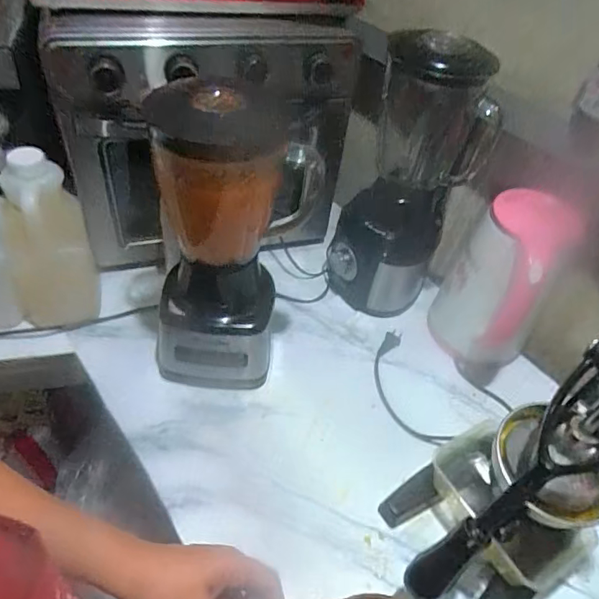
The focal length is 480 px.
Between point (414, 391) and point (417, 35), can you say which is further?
point (414, 391)

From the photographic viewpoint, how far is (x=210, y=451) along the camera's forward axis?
650 mm

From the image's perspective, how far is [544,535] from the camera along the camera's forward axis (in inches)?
22.35

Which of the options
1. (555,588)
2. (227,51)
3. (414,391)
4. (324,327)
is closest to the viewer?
(555,588)

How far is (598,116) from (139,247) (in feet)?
2.284

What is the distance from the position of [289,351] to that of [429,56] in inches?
18.12

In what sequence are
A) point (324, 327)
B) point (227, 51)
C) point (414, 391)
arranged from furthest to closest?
point (324, 327) > point (414, 391) > point (227, 51)

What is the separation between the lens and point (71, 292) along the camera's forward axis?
740mm

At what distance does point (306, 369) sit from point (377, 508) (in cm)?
23.2

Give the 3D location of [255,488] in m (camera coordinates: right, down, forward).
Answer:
(-0.057, 0.241, 0.617)

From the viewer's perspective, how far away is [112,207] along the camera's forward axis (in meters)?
0.771

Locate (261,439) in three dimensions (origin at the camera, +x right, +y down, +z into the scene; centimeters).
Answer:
(-5.2, 19.4, 67.1)

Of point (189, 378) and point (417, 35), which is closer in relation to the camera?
point (417, 35)

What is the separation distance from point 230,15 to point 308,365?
20.18 inches

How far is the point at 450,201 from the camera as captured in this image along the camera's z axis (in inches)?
33.34

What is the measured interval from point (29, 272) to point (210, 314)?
29.1 cm

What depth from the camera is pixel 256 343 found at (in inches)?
25.10

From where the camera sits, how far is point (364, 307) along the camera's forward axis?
2.766 ft

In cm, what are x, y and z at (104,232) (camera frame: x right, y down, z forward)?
(-32.3, -11.1, 80.1)

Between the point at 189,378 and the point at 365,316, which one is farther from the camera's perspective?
the point at 365,316

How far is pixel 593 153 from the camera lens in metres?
0.635

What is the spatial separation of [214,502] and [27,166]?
0.483 meters

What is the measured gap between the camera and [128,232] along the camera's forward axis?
31.67 inches
